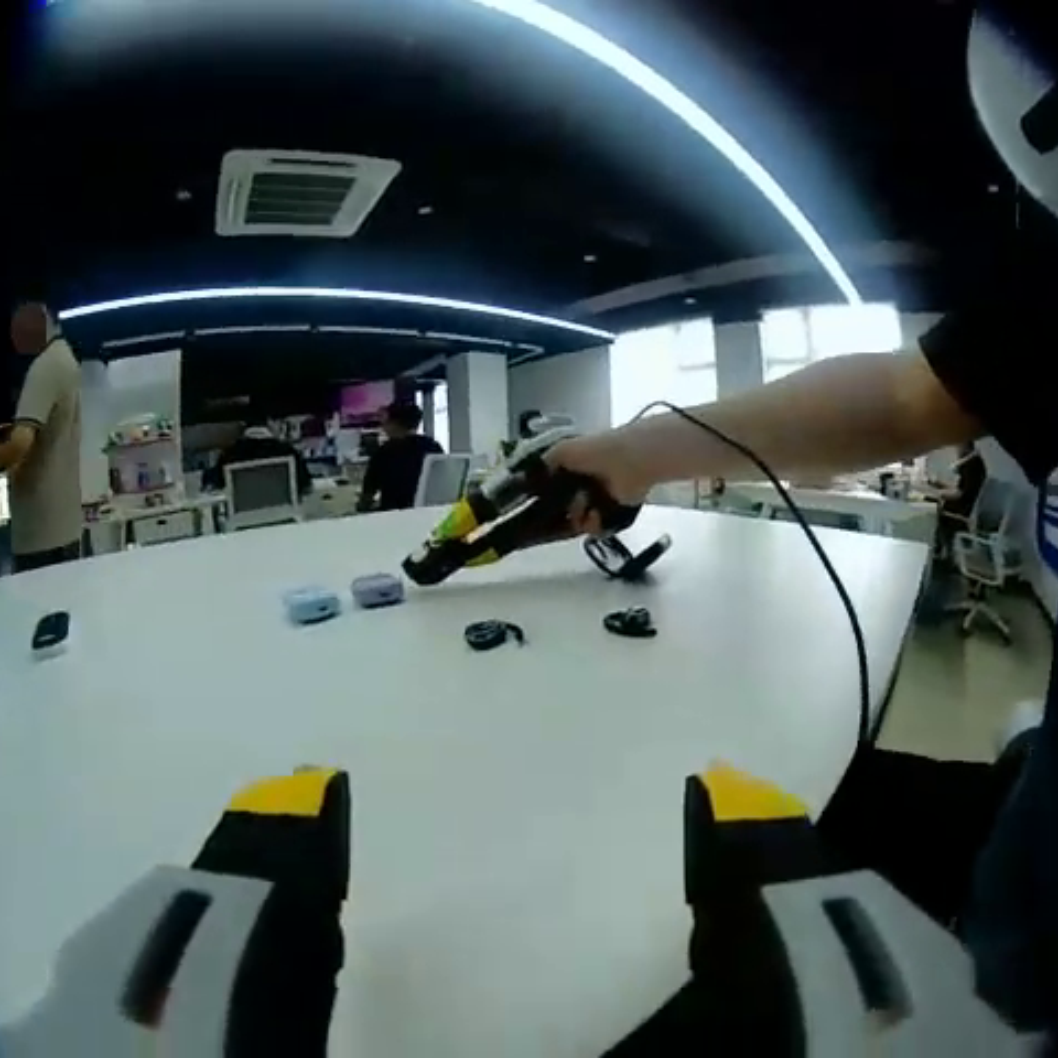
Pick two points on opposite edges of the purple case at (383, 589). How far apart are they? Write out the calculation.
Real span ≈ 5.2 cm
Edges: (351, 594), (403, 586)
Apparent span = √((403 - 351)² + (594 - 586)²) = 53 px
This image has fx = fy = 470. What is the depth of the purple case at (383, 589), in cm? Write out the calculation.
Depth = focal length × real span / apparent span = 470 × 5.2 / 53 = 46.1 cm
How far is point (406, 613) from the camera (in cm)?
40.8
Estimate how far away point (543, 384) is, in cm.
661.1
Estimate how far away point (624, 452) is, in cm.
40.0
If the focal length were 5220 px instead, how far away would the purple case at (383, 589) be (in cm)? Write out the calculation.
Depth = focal length × real span / apparent span = 5220 × 5.2 / 53 = 512.2 cm
